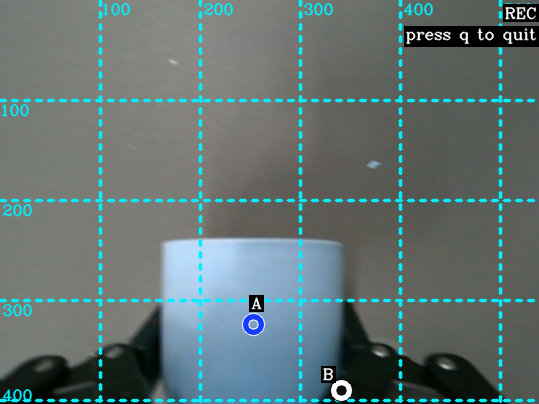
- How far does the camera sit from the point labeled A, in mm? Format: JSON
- {"result_mm": 96}
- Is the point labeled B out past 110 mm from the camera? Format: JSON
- {"result": false}
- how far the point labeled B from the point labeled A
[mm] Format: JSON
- {"result_mm": 29}
